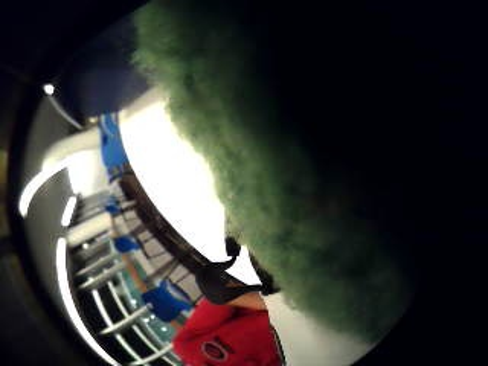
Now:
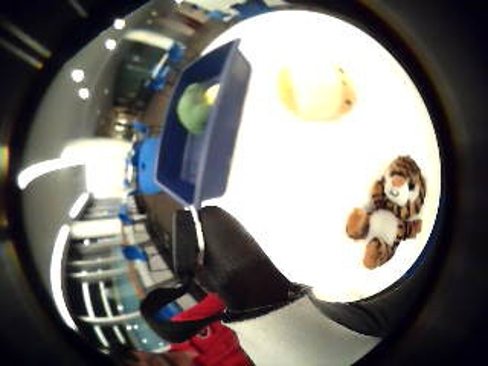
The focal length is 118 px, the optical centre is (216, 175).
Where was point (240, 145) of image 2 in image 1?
out of view
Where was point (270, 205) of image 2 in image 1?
out of view
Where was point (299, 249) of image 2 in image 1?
out of view
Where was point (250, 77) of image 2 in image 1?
out of view
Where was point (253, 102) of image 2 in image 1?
out of view
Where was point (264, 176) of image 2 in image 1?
out of view
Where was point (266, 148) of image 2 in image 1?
out of view
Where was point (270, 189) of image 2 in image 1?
out of view
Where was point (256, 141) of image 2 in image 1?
out of view
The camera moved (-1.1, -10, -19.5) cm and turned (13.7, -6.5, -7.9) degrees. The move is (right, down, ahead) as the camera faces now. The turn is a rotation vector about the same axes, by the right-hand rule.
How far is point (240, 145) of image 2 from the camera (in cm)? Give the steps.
In image 1: out of view, so can't triangulate
Depth ≈ 25.9 cm
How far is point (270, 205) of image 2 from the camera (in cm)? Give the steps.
In image 1: out of view, so can't triangulate
Depth ≈ 21.2 cm
